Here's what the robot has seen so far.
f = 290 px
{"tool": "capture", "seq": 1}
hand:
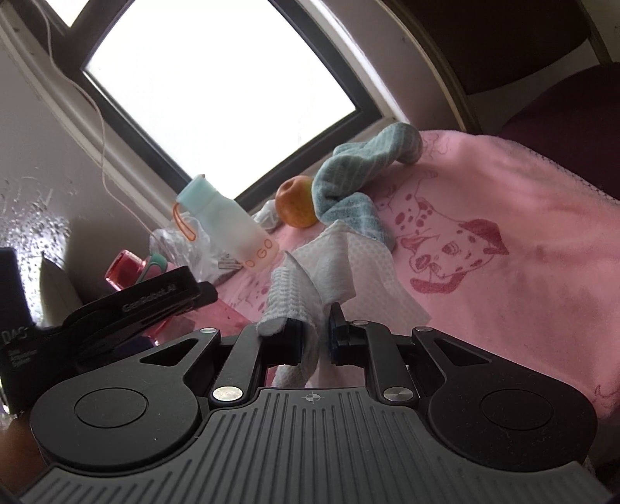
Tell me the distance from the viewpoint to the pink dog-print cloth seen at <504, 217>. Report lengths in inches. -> 8.0in.
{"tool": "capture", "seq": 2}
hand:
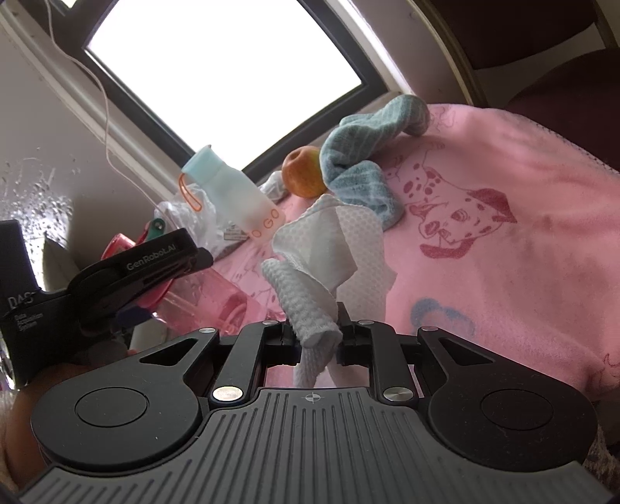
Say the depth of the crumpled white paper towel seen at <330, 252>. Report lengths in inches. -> 4.7in.
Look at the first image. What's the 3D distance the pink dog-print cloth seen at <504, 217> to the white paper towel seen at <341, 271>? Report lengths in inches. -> 6.7in.
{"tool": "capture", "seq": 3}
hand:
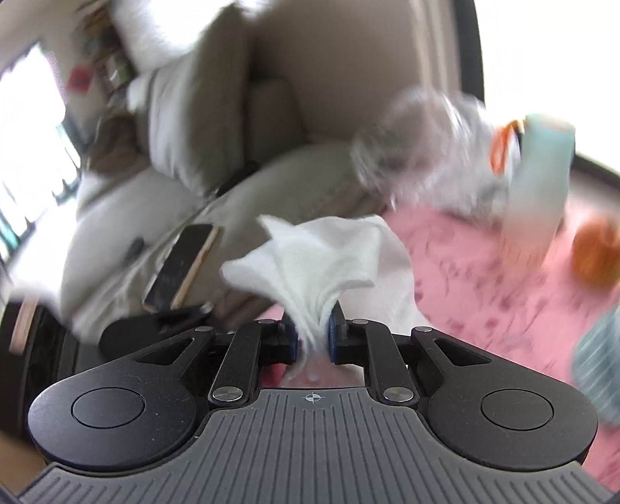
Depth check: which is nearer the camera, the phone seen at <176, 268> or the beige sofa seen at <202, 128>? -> The phone.
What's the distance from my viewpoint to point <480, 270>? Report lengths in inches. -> 11.2in.
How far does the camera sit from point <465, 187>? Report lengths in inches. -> 10.9in.
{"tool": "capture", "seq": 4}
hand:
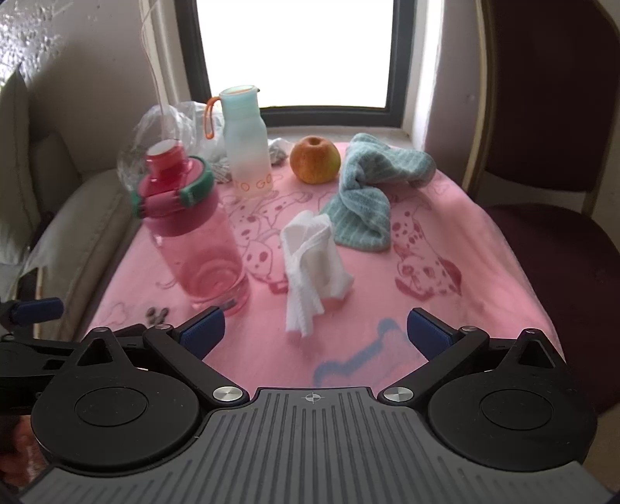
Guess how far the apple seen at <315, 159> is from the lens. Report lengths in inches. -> 15.9in.
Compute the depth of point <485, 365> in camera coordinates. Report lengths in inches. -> 3.0in.
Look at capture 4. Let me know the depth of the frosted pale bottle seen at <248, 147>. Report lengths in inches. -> 14.5in.
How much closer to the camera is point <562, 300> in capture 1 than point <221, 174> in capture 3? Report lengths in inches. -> 18.0in.
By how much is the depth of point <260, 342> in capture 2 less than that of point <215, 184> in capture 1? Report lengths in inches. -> 22.6in.
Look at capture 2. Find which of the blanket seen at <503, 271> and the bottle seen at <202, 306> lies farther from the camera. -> The bottle.
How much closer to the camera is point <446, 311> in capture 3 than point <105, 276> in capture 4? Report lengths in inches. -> 4.8in.
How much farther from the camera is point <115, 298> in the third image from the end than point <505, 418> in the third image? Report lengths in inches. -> 3.5in.
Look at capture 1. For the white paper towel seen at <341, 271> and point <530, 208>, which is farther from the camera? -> Point <530, 208>.
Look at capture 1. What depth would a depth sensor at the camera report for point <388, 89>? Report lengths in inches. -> 15.3in.
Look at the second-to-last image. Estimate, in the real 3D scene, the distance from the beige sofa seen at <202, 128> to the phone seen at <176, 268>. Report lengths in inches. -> 12.5in.
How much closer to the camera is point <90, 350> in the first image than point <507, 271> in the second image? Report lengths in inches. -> 1.6in.
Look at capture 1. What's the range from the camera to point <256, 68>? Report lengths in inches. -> 19.4in.
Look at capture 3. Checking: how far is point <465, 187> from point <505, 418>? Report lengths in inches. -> 11.0in.
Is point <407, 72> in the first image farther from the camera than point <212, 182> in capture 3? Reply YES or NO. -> NO.
